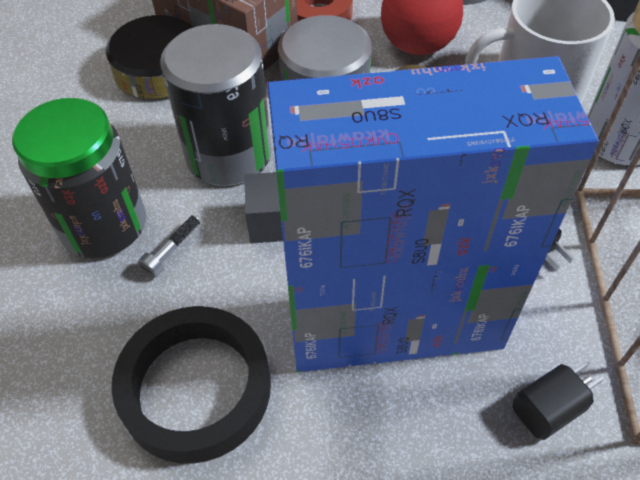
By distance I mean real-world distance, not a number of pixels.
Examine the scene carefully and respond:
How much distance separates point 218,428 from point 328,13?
1.386 ft

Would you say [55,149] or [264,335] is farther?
[264,335]

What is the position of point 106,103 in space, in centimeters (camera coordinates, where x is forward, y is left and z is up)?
(62.9, 19.5, 12.5)

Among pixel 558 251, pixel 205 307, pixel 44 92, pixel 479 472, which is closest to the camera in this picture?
pixel 479 472

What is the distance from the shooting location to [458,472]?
432mm

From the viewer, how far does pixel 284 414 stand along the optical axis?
1.493 ft

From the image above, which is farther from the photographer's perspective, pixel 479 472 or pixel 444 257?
pixel 479 472

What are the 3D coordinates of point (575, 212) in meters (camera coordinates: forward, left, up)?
(0.548, -0.204, 0.022)

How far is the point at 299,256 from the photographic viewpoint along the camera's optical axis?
357 millimetres

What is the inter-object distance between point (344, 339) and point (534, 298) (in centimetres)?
15.7

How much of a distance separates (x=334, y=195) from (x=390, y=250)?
5.9cm

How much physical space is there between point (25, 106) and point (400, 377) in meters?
0.421

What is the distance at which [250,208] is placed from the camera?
1.663 feet

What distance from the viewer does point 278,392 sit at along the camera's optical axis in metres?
0.464

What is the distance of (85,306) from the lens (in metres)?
0.505

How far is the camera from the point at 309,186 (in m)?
0.312

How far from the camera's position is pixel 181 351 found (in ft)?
1.584
